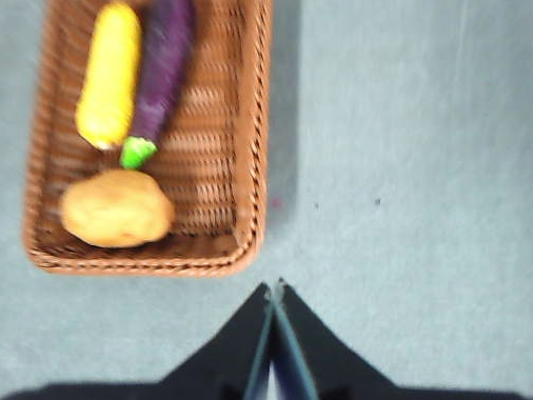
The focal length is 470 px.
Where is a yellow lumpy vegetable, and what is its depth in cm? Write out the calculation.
Position in the image: (111, 72)
Edge pixels: (96, 147), (128, 5)
Size in pixels = sqrt((128 - 96)^2 + (147 - 5)^2) = 146 px
Actual size: about 13.2 cm
Depth = focal length * actual size / size in pixels = 470 * 13.2 / 146 = 42.5 cm
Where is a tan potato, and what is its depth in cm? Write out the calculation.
Position in the image: (115, 210)
Edge pixels: (59, 208), (174, 208)
Size in pixels = 174 - 59 = 115 px
Actual size: about 8.7 cm
Depth = focal length * actual size / size in pixels = 470 * 8.7 / 115 = 35.6 cm
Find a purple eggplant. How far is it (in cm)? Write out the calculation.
Position in the image: (161, 67)
Edge pixels: (141, 75), (181, 82)
Size in pixels = sqrt((181 - 141)^2 + (82 - 75)^2) = 41 px
Actual size: about 3.3 cm
Depth = focal length * actual size / size in pixels = 470 * 3.3 / 41 = 37.8 cm
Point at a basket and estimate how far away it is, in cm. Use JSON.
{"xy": [239, 108], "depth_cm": 41.6}
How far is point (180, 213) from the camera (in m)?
0.416
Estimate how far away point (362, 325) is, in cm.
39.5
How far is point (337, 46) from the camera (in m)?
0.434
